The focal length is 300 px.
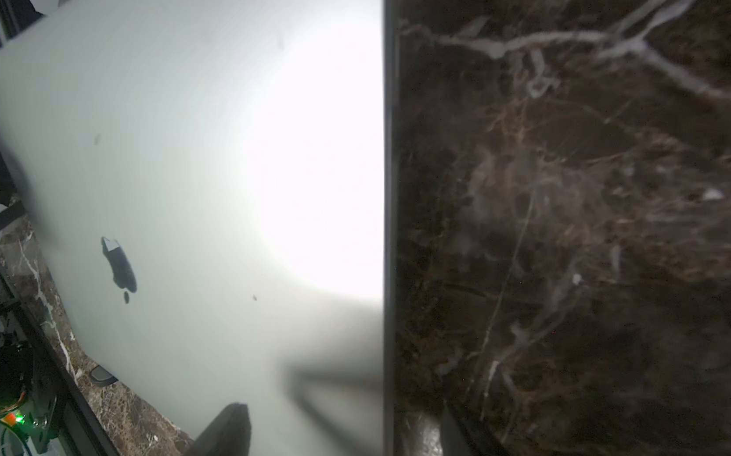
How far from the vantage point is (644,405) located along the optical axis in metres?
0.102

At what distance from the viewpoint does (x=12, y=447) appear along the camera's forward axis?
305mm

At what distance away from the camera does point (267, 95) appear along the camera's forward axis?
3.00 inches

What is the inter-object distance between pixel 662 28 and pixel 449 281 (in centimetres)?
11.2

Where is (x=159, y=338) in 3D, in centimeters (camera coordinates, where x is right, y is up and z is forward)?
(-11.4, -5.7, 15.0)

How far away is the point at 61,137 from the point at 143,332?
0.103 meters

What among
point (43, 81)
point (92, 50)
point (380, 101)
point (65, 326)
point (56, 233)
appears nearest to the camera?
point (380, 101)

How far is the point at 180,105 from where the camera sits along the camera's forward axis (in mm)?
92

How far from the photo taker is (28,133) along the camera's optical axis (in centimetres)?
15.3

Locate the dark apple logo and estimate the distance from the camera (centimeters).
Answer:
(119, 266), 14.8 centimeters

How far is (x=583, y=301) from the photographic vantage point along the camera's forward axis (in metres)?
0.113

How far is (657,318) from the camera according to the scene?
0.343 feet

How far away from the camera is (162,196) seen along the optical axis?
10.9 centimetres

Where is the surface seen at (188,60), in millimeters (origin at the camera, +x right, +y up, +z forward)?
(-52, 45, 85)

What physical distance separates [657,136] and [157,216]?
0.620ft

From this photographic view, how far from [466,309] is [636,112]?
0.090 m

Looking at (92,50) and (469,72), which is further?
(469,72)

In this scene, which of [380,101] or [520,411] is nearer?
[380,101]
